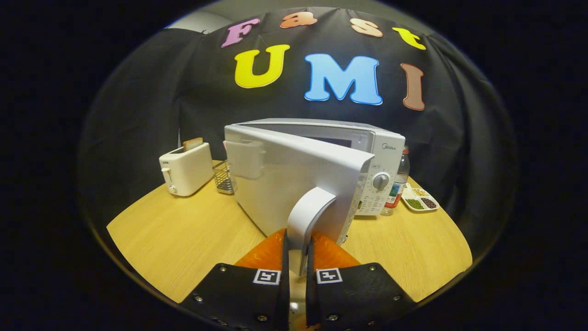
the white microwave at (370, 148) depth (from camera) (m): 0.260
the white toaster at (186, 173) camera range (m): 0.399
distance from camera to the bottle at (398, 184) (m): 0.305
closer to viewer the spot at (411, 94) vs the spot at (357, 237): spot at (357, 237)
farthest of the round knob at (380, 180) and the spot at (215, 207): spot at (215, 207)
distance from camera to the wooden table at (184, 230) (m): 0.270
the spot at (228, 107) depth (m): 0.675
